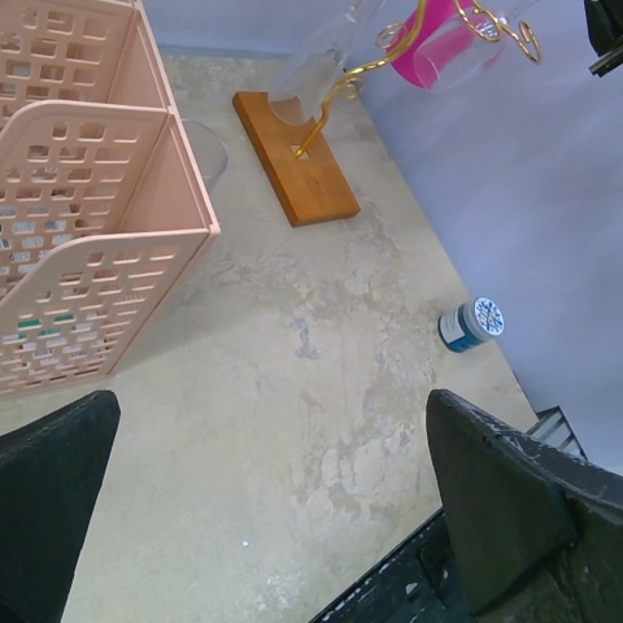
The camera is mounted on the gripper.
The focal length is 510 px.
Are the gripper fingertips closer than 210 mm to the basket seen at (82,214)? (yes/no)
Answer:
no
